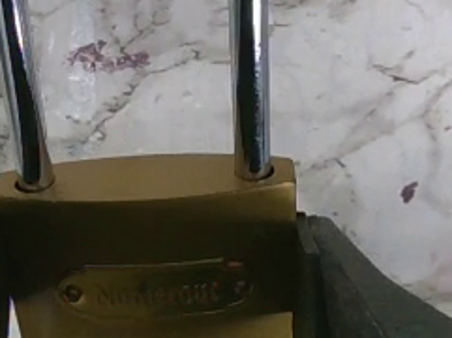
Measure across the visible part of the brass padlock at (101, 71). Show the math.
True size ~ 4.7 cm
Endpoints: (5, 76), (267, 63)
Size in the image = sqrt((267 - 5)**2 + (76 - 63)**2) = 262 px
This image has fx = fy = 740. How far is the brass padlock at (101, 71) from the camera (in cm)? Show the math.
Distance = focal length * true size / size in the image = 740 * 4.7 / 262 = 13.3 cm
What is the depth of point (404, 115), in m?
0.29
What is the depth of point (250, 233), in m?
0.14
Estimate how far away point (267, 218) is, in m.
0.14
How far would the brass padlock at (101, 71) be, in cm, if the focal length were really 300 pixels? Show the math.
Distance = focal length * true size / size in the image = 300 * 4.7 / 262 = 5.4 cm
